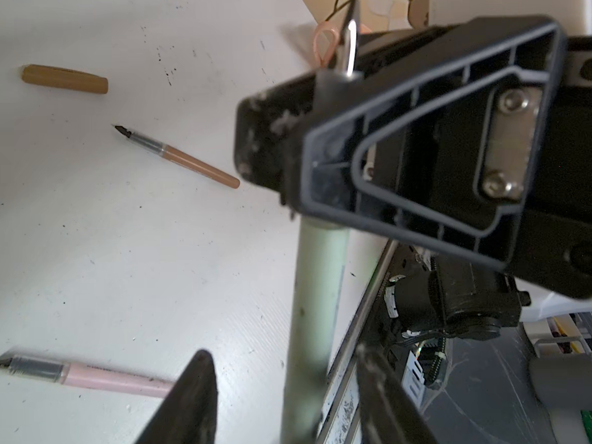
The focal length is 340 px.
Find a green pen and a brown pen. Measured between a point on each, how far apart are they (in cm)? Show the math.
Green pen: pixel (310, 294), depth: about 8.0 cm
Brown pen: pixel (177, 157), depth: about 31.3 cm
Gap across the image: about 11.6 cm
Depth gap = 31.3 - 8.0 = 23.3 cm
Distance = sqrt(gap across the image^2 + depth gap^2) = sqrt(11.6^2 + 23.3^2) = 26.0 cm
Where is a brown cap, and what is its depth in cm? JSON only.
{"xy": [64, 79], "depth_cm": 27.0}
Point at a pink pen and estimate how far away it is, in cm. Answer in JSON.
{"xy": [76, 371], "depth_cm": 21.4}
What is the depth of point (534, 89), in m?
0.087
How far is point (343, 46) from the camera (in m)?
0.071
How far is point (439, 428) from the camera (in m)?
0.412
